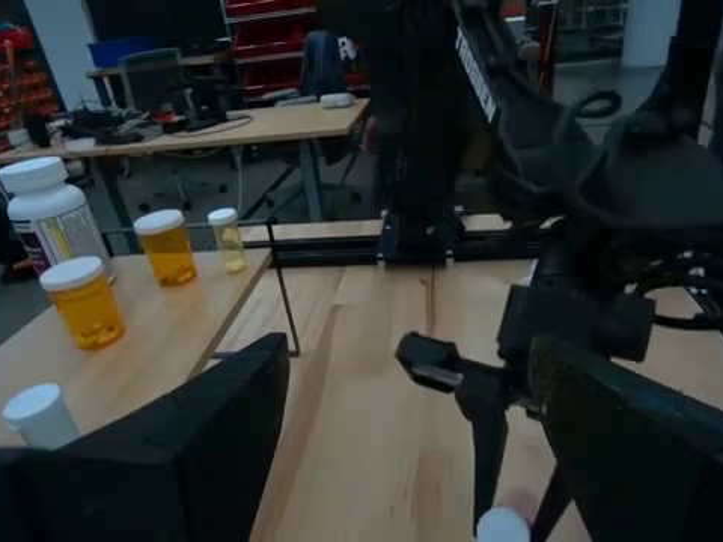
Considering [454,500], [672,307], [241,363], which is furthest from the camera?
[672,307]

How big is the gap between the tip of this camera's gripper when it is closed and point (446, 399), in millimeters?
430

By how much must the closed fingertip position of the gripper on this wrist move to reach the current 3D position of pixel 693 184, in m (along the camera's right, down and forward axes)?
(0.156, -0.064, 0.133)

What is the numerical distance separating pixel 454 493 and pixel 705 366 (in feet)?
1.045

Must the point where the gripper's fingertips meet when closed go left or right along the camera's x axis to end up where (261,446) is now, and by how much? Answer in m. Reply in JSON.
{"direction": "left", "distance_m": 0.031}

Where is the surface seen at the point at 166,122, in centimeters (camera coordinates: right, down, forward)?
(-103.6, -78.9, 261.6)

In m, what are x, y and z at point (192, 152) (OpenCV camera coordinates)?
(-0.817, -0.571, 2.377)

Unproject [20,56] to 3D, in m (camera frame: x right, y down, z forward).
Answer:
(-2.797, -1.761, 4.045)

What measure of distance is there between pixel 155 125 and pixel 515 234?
236.1 centimetres

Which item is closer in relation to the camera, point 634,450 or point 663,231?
point 634,450

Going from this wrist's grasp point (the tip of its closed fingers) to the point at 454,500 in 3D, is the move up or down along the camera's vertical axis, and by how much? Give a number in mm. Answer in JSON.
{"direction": "down", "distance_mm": 174}

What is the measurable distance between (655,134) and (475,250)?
0.529 metres

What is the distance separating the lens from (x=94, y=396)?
0.351m

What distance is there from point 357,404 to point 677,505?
0.476m

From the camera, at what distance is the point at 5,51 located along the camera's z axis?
3.791 m

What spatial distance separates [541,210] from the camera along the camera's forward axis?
305mm

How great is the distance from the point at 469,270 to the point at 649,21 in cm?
524.9

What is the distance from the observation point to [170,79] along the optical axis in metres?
3.411

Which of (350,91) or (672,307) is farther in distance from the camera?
(350,91)

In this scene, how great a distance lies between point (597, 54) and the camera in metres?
4.951

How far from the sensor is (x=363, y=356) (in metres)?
0.598

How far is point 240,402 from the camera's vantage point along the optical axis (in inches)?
3.00

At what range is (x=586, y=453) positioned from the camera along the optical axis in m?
0.084

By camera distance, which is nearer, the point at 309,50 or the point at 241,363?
the point at 241,363

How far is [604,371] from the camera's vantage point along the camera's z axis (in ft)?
0.277

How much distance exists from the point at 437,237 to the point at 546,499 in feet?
1.866

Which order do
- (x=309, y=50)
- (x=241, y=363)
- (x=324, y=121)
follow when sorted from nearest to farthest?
1. (x=241, y=363)
2. (x=324, y=121)
3. (x=309, y=50)
